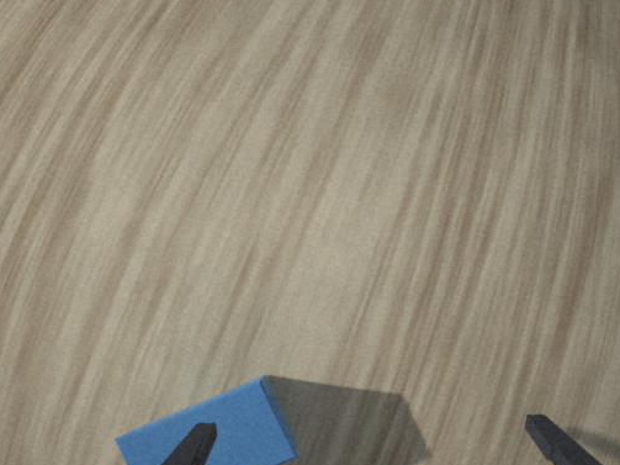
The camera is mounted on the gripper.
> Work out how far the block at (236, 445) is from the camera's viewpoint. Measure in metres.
0.173 m.
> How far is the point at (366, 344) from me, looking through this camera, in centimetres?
23.1 cm.
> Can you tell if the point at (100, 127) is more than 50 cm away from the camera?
Nope.
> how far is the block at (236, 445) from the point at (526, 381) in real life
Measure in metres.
0.164 m.
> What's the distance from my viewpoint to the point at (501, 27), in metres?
0.294 m.
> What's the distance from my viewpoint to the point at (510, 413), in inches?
8.8 in.
